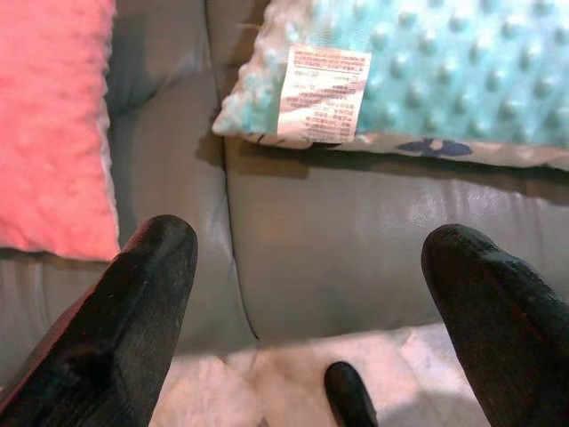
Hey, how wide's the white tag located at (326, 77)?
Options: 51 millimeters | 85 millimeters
51 millimeters
